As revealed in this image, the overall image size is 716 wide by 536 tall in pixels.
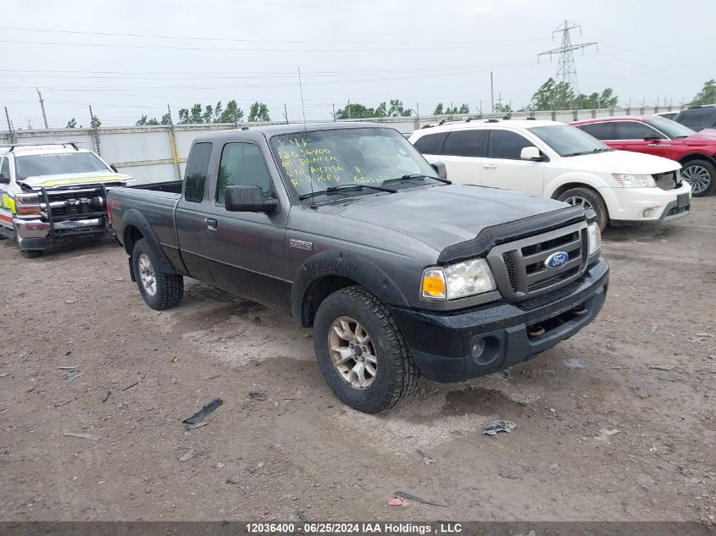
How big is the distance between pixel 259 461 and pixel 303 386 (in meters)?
0.95

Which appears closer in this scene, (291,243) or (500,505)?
(500,505)

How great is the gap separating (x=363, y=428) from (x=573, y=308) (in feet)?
5.08

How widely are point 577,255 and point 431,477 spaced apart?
1.74 metres

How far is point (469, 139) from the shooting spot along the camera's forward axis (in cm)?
918

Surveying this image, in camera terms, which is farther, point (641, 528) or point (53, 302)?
point (53, 302)

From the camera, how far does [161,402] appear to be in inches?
160

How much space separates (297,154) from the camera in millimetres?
4211

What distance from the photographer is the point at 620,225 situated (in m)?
8.07

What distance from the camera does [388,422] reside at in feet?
11.6

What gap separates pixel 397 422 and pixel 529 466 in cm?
87

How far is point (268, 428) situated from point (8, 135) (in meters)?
16.3

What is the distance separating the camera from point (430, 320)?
3041 mm

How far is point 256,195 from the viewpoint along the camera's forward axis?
3.83 meters

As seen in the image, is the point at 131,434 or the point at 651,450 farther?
the point at 131,434

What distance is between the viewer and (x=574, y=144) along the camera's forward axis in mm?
8656

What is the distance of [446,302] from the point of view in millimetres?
3033

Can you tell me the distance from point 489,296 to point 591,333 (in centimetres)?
214

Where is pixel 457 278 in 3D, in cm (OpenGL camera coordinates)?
(55, -6, -306)

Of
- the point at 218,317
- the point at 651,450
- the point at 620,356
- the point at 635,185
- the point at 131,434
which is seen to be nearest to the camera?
the point at 651,450

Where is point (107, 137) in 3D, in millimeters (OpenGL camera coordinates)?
(-8087, 4208, -17719)

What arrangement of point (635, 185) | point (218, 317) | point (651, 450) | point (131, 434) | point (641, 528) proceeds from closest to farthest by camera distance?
point (641, 528) → point (651, 450) → point (131, 434) → point (218, 317) → point (635, 185)

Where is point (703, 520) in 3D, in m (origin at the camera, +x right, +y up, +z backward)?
(1.60, -1.17, -2.54)
